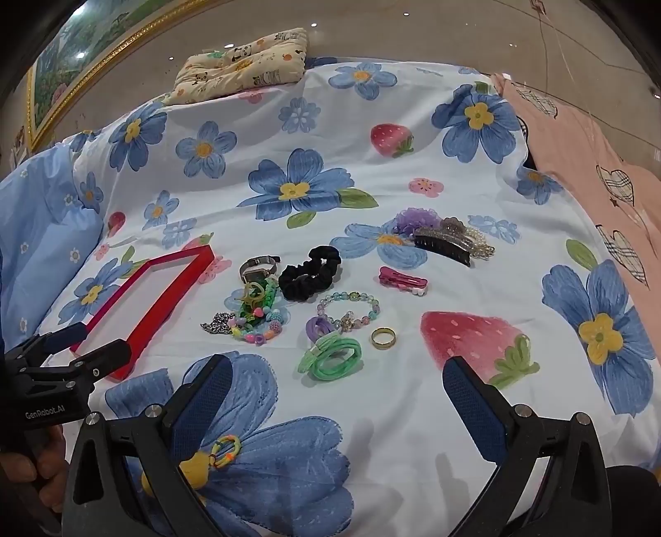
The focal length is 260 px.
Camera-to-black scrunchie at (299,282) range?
304 mm.

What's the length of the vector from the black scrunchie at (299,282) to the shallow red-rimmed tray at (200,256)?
220 mm.

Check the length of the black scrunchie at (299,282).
87 mm.

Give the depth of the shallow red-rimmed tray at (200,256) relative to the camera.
400 mm.

